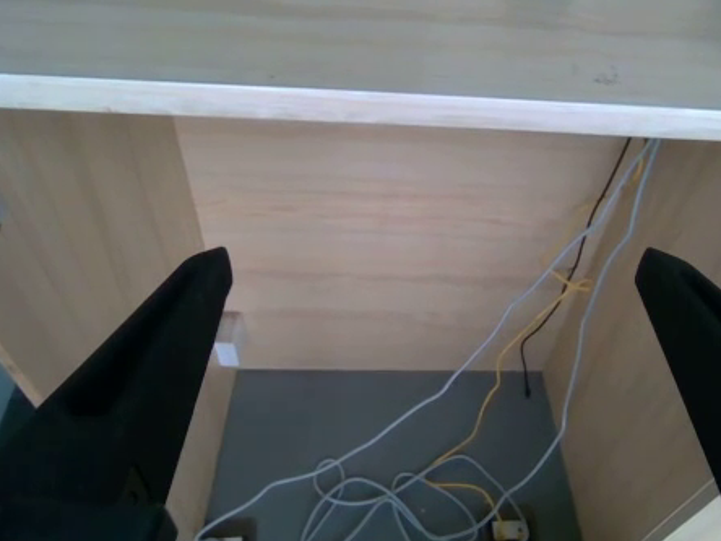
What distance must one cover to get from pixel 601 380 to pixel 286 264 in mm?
622

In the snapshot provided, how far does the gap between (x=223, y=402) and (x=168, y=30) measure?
0.967 meters

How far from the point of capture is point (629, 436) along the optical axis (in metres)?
0.856

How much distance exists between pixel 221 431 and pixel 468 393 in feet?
1.804

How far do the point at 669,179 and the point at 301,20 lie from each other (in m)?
0.654

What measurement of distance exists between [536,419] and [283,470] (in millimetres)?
563

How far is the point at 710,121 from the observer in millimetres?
262

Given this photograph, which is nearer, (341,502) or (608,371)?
(608,371)

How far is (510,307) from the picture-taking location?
109.4 cm

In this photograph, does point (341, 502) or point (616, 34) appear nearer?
point (616, 34)

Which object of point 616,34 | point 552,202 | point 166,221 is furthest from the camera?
point 552,202

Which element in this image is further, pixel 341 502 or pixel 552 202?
pixel 341 502

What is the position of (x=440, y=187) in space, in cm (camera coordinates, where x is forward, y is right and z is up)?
(89.9, 13.7, 13.8)

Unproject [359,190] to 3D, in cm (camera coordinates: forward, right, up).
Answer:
(90.5, 0.0, 13.2)

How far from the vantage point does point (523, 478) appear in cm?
108.4

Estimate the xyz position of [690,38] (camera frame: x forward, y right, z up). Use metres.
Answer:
(0.347, 0.222, 0.157)

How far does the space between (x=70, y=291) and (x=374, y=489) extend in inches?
29.62

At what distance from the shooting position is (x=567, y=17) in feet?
1.205

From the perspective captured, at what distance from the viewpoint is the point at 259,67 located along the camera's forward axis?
271mm

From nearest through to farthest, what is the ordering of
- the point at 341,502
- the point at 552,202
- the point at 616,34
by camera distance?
the point at 616,34 < the point at 552,202 < the point at 341,502

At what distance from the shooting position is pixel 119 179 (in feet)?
2.135

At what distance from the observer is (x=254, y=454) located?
1143 millimetres

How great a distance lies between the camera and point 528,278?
41.25 inches
